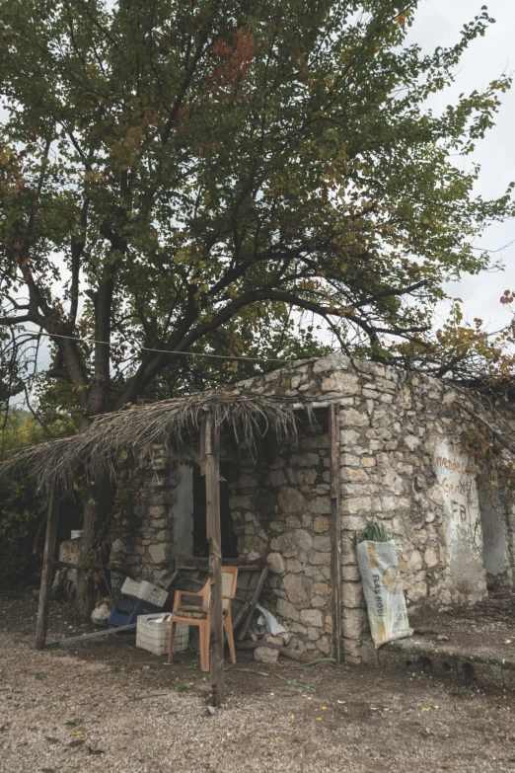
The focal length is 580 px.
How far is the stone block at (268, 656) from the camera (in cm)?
547.7
